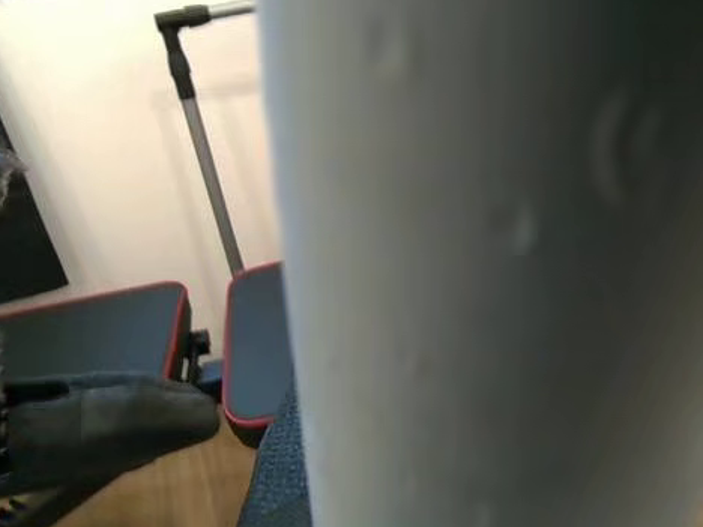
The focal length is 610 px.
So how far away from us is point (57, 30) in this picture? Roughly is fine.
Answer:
Its depth is about 83 cm.
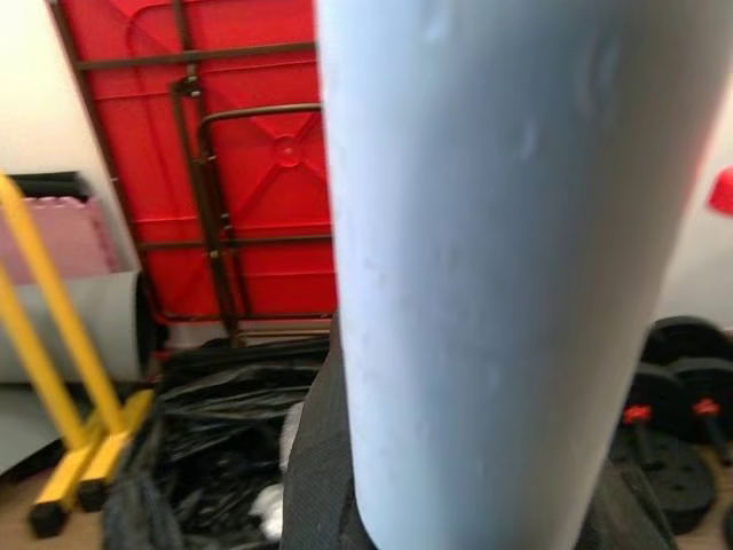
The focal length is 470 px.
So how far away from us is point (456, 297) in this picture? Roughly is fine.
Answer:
Its depth is about 4 cm.
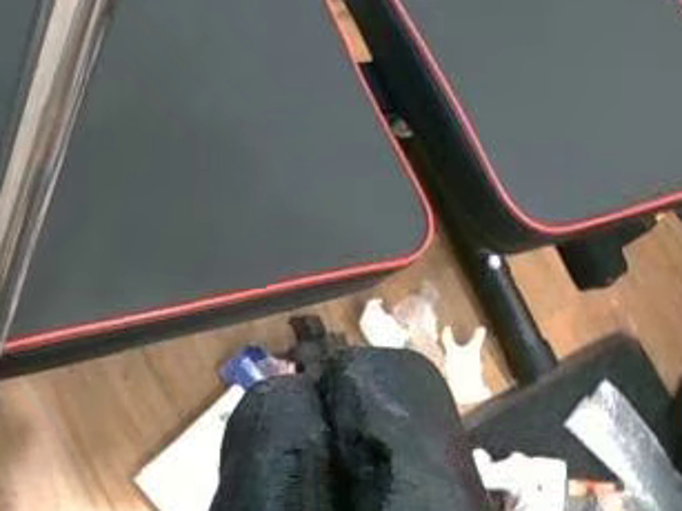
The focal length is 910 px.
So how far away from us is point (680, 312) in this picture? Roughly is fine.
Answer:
Its depth is about 125 cm.
